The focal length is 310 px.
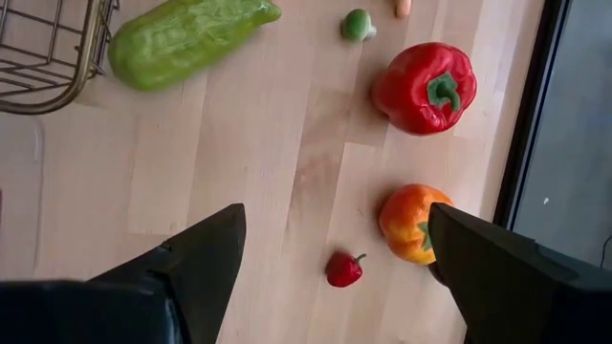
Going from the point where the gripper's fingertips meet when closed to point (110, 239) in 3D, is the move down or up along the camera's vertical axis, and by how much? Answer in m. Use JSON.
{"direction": "down", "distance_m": 0.037}

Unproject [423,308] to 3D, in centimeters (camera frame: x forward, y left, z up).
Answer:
(38.2, -14.9, -16.9)

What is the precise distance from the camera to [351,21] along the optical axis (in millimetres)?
282

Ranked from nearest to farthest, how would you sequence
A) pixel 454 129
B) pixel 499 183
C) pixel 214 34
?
pixel 214 34 → pixel 454 129 → pixel 499 183

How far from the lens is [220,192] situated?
281mm

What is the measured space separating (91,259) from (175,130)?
0.416 ft

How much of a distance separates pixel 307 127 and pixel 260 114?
4.8 centimetres

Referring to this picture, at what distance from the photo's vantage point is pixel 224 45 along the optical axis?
0.755ft

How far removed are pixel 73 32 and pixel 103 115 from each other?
0.063 meters

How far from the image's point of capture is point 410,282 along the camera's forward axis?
371mm

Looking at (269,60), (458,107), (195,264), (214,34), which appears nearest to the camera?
(195,264)

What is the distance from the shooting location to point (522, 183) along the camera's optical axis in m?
0.398

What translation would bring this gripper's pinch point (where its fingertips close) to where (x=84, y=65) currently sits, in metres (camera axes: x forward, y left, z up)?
(0.031, 0.111, 0.068)

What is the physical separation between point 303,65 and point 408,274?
0.268m

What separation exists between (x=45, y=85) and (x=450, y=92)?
31.4 cm

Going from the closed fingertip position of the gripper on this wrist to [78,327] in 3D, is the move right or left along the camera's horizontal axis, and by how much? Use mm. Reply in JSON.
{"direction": "left", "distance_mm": 39}

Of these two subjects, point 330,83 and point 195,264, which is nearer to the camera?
point 195,264

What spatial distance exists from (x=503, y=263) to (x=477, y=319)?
21mm

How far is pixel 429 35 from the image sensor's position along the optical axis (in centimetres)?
33.4

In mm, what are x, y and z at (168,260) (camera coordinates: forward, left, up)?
(66, 29, -19)

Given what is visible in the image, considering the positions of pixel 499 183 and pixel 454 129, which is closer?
pixel 454 129

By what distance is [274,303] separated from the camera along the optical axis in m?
0.312

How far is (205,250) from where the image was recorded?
0.074 m

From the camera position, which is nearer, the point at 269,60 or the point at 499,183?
the point at 269,60

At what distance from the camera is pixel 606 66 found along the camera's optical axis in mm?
425

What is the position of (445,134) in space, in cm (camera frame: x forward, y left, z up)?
(36.0, -16.6, 4.5)

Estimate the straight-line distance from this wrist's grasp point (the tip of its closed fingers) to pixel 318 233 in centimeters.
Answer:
21.6
